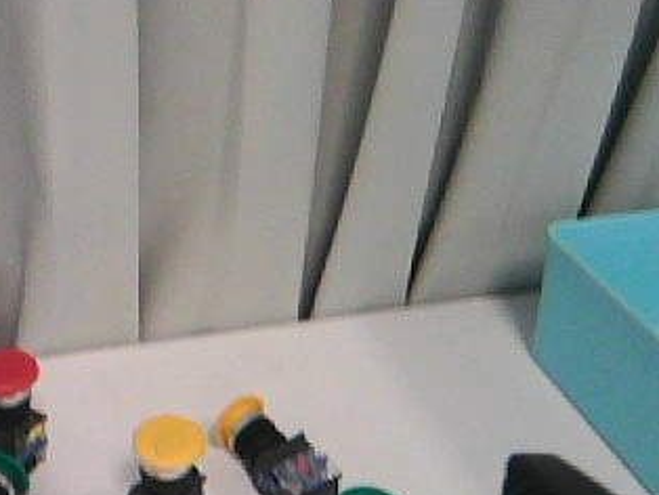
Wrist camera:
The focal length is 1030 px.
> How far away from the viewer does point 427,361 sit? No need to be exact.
722 mm.
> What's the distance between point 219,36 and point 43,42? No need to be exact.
104 mm.
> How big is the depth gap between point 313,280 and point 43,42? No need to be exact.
218 mm.
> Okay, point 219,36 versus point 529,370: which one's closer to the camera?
Point 219,36.
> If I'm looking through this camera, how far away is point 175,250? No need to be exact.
678 mm.
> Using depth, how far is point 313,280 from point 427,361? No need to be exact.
101 mm.
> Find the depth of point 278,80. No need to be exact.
608 mm.
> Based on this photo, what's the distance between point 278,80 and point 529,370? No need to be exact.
273 mm.
